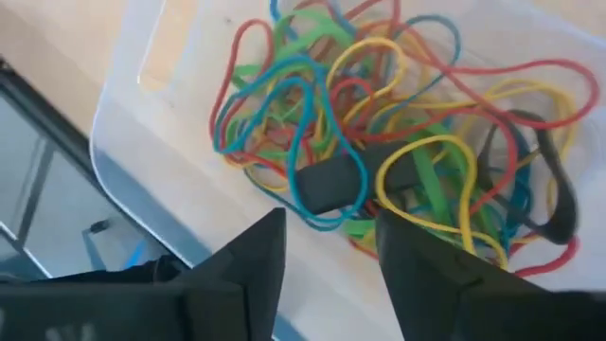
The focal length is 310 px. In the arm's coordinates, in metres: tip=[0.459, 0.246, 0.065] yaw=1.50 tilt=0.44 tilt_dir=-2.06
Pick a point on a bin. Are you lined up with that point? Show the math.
Bin: pixel (142, 123)
Going straight down, the gripper lands at: (345, 208)
Error right in the image: about -0.166 m
Error up in the image: about 0.030 m
Image right, in the arm's axes = (cos(yaw), sin(yaw)) = (cos(1.50), sin(1.50)) = (0.071, 0.997)
Image up, in the arm's axes = (-sin(yaw), cos(yaw)) = (-0.997, 0.071)
Move = error right * image right + error up * image up = -0.166 * (0.071, 0.997) + 0.030 * (-0.997, 0.071) = (-0.042, -0.163) m
New position = tip + move = (0.459, 0.246) + (-0.042, -0.163) = (0.417, 0.083) m
Length of the move = sqrt((-0.042)^2 + (-0.163)^2) = 0.168 m
Lined up (within 0.02 m)? 0.168 >= 0.02, so no
